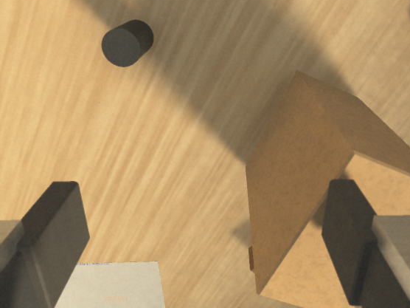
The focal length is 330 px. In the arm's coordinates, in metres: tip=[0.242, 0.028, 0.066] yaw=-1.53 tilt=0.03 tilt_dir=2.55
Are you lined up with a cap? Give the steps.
Cap: at (127, 43)
Where the gripper would land: (216, 103)
Gap right in the picture: about -0.037 m
Gap up in the picture: about 0.039 m
Picture right, in the arm's axes = (cos(yaw), sin(yaw)) = (cos(-1.53), sin(-1.53)) = (0.041, -0.999)
Picture up, in the arm's axes = (-sin(yaw), cos(yaw)) = (0.999, 0.041)
Move = gap right * picture right + gap up * picture up = -0.037 * (0.041, -0.999) + 0.039 * (0.999, 0.041) = (0.037, 0.039) m
Target = tip + move = (0.242, 0.028) + (0.037, 0.039) = (0.279, 0.067) m
Distance to move = sqrt(0.037^2 + 0.039^2) = 0.054 m
Lined up (within 0.02 m)? 0.054 >= 0.02, so no
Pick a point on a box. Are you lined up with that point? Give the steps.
Box: at (300, 176)
Where the gripper would land: (216, 103)
Gap right in the picture: about 0.034 m
Gap up in the picture: about -0.002 m
Picture right, in the arm's axes = (cos(yaw), sin(yaw)) = (cos(-1.53), sin(-1.53)) = (0.041, -0.999)
Picture up, in the arm's axes = (-sin(yaw), cos(yaw)) = (0.999, 0.041)
Move = gap right * picture right + gap up * picture up = 0.034 * (0.041, -0.999) + (-0.002) * (0.999, 0.041) = (-0.001, -0.034) m
Target = tip + move = (0.242, 0.028) + (-0.001, -0.034) = (0.241, -0.006) m
Distance to move = sqrt((-0.001)^2 + (-0.034)^2) = 0.034 m
Lined up (within 0.02 m)? 0.034 >= 0.02, so no
